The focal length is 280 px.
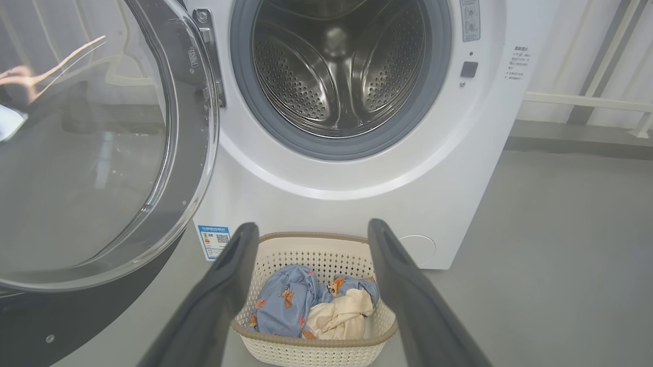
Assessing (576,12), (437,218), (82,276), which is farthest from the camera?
(576,12)

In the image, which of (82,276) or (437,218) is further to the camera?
(437,218)

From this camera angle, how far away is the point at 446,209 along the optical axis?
550mm

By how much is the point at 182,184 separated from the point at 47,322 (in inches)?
6.53

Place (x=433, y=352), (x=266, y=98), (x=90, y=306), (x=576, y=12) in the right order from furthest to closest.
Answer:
(x=576, y=12) > (x=266, y=98) > (x=90, y=306) > (x=433, y=352)

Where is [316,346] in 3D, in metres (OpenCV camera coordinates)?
(-0.014, 0.226, 0.384)

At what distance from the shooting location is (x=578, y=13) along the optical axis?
42.99 inches

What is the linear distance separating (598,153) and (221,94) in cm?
169.8

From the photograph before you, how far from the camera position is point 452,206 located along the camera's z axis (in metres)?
0.55

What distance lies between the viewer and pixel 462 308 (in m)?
0.59

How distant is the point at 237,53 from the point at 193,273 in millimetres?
492

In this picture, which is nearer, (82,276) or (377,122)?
(82,276)

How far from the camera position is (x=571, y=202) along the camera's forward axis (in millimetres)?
948

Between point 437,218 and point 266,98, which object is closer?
point 266,98

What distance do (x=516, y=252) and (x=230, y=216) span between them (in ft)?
2.39

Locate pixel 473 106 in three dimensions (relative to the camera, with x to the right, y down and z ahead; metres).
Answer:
(0.236, -0.124, 0.447)

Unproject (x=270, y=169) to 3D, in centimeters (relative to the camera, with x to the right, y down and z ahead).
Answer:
(-10.6, -2.6, 51.7)

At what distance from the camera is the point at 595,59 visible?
119.4cm

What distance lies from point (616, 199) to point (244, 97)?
1.31 meters

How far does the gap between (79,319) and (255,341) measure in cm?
22.7

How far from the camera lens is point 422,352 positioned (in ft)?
0.21

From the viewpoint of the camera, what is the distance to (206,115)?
305 millimetres

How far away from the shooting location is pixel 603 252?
2.463ft
